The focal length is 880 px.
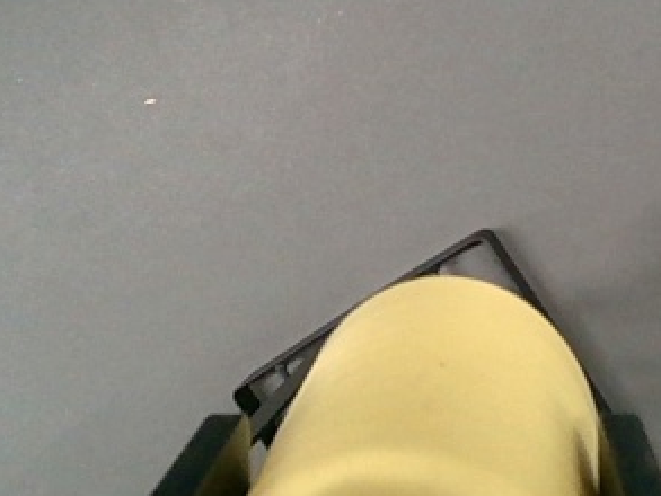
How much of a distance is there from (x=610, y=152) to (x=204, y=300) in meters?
0.183

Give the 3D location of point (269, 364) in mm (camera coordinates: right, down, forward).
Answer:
(-24, 48, 384)

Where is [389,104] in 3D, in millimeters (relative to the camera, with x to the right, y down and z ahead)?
(23, -56, 339)

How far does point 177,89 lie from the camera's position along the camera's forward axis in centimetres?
36.8

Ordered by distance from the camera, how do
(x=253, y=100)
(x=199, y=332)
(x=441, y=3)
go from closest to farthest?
(x=441, y=3) → (x=253, y=100) → (x=199, y=332)

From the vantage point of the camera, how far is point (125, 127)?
0.381m

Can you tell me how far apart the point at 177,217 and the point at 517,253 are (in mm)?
145

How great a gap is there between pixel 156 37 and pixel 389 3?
0.100 m

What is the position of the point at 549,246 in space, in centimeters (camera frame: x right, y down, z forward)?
(8.5, 0.0, 33.3)

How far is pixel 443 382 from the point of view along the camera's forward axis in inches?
5.92

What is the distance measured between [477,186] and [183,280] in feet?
0.446

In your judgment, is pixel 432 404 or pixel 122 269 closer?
pixel 432 404

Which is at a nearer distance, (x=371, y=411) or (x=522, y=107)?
(x=371, y=411)

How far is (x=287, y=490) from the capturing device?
0.443 feet

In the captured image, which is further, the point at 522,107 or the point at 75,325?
the point at 75,325

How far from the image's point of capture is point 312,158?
35.6 centimetres

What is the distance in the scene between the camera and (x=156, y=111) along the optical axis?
0.374m

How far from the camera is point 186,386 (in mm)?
404

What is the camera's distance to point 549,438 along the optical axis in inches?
5.70

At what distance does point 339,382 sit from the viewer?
0.160m

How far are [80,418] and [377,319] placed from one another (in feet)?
0.930

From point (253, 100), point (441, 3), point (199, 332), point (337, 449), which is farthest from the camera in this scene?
point (199, 332)

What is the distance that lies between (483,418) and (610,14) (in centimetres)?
21.0
